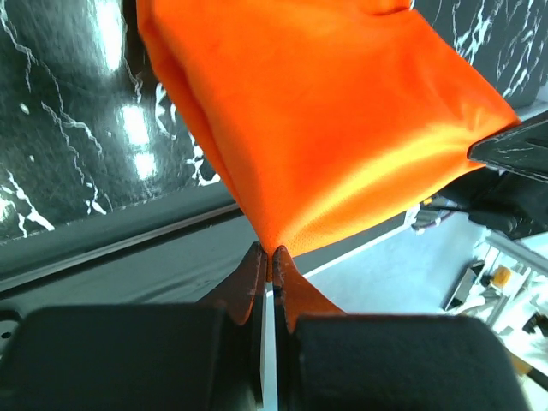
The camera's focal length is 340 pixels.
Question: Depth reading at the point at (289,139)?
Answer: Roughly 16.4 cm.

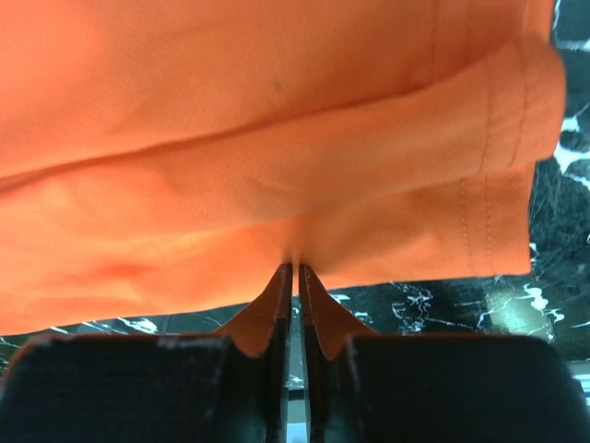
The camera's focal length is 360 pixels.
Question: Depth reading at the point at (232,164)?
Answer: Roughly 10.5 cm.

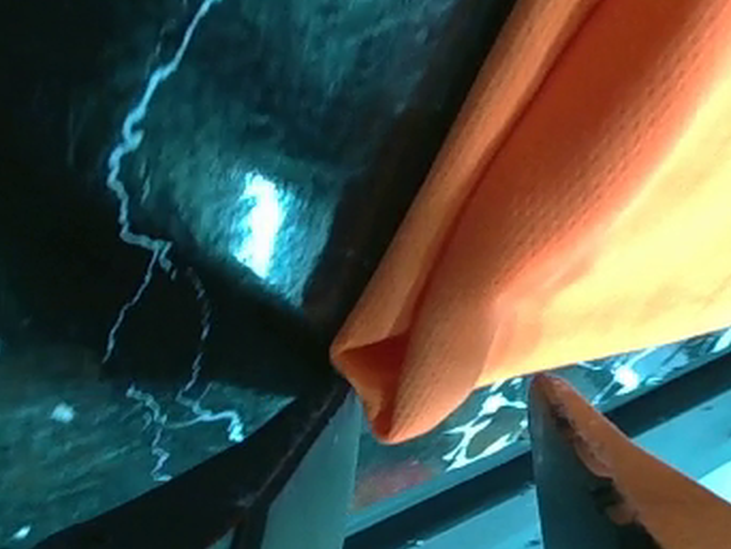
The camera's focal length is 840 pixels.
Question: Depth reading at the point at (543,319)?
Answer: Roughly 14.8 cm.

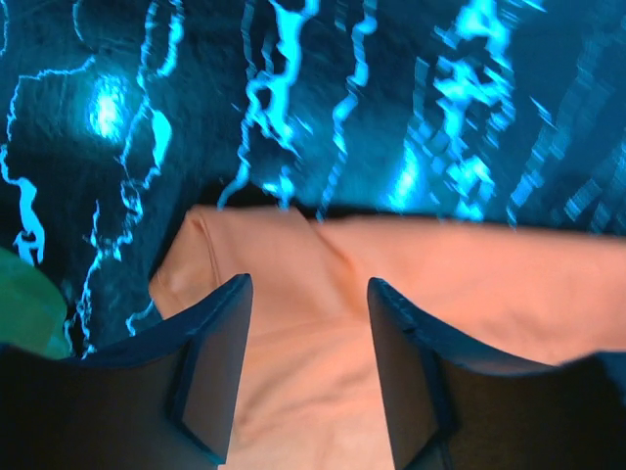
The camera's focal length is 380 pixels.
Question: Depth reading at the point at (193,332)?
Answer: Roughly 9.0 cm.

